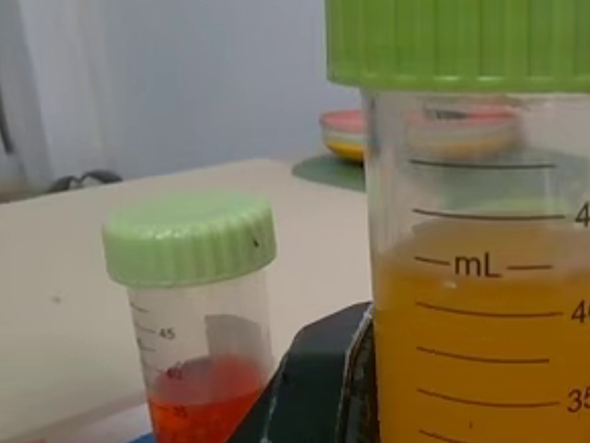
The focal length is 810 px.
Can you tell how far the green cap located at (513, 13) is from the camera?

63 millimetres.

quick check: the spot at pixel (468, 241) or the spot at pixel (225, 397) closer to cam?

The spot at pixel (468, 241).

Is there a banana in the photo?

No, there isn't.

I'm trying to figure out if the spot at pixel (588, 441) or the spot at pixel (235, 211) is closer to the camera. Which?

The spot at pixel (588, 441).

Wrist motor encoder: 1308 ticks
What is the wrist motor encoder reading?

The wrist motor encoder reads 1308 ticks.

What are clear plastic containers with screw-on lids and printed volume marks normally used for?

They are normally used for holding and measuring liquid samples.

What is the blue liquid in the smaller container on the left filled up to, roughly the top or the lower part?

The liquid in the smaller container is red, not blue, and it fills the lower part.

